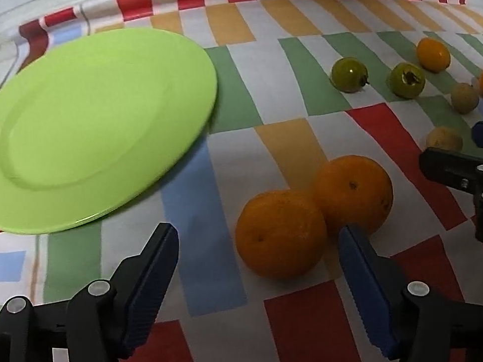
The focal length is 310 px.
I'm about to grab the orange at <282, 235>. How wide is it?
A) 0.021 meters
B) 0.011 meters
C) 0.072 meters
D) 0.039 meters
D
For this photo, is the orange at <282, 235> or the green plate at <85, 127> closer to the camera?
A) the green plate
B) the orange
B
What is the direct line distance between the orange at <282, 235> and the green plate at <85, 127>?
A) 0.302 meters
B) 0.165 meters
B
